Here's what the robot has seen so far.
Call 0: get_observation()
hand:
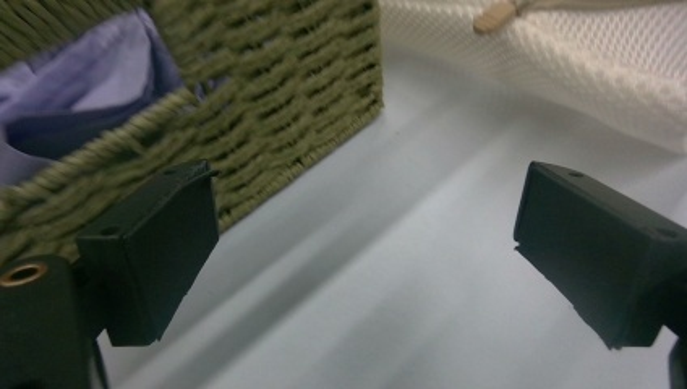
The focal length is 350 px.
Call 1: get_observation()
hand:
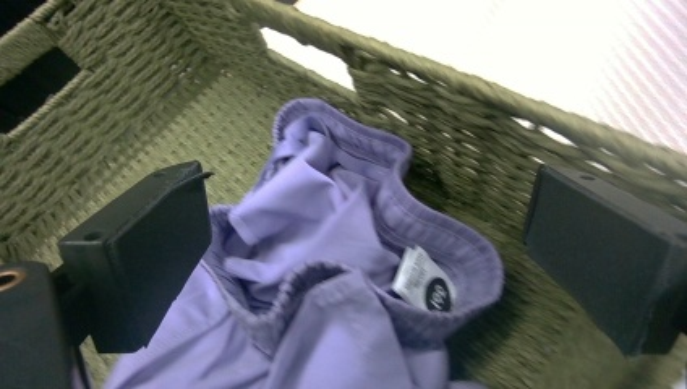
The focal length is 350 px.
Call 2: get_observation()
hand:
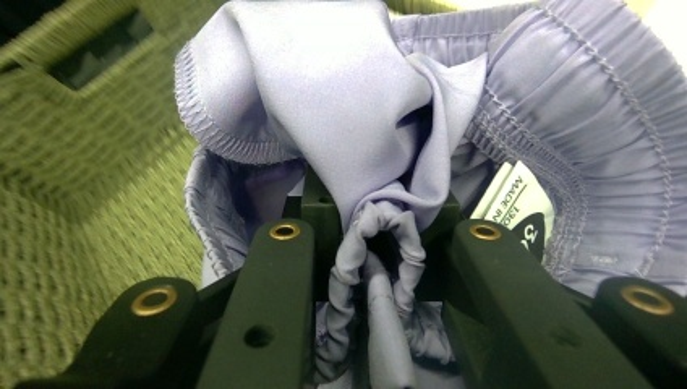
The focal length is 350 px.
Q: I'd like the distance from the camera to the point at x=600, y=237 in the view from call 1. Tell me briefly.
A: Depth: 6.8 centimetres.
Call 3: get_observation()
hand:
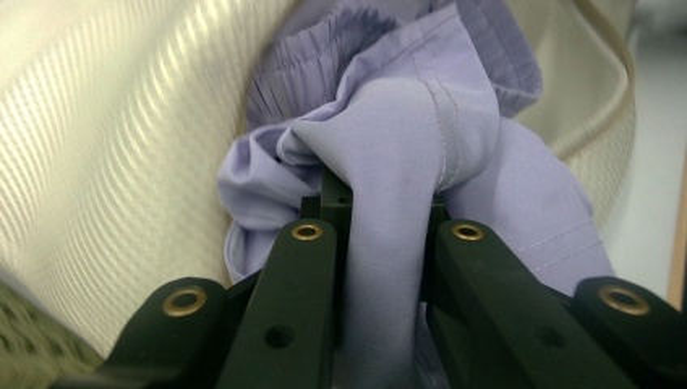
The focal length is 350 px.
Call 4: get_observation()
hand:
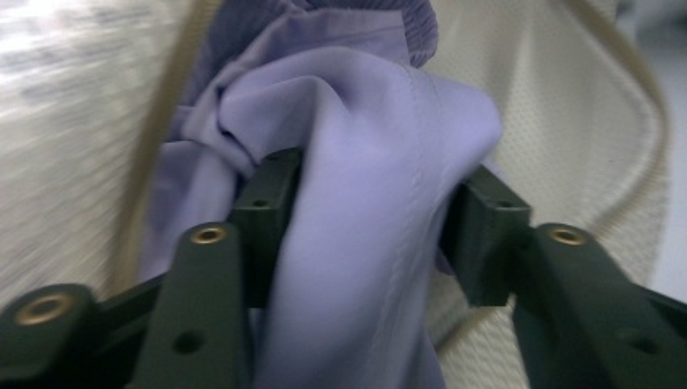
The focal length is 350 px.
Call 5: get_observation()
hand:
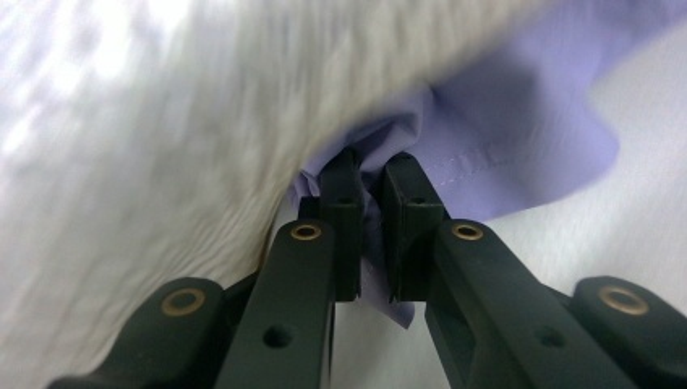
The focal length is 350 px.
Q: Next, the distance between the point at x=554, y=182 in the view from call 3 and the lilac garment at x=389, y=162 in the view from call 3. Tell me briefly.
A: About 4.8 centimetres, straight-line.
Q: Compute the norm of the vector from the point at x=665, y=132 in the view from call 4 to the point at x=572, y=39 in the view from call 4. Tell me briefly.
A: It comes to 7.6 centimetres.
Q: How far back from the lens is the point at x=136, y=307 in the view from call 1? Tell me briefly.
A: It's roughly 6.8 centimetres from the lens.
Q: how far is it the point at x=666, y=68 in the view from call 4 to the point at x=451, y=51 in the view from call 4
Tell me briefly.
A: I'd say 12.0 centimetres.
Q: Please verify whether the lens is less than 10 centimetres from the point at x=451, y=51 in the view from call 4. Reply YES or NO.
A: NO
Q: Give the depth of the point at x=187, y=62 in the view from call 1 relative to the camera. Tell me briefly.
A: I'd say 33.1 centimetres.
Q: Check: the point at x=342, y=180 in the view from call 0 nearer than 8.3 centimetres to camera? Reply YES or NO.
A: NO
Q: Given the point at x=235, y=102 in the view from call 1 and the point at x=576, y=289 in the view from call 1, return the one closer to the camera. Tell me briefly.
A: It looks like the point at x=576, y=289 in the view from call 1 is nearer.
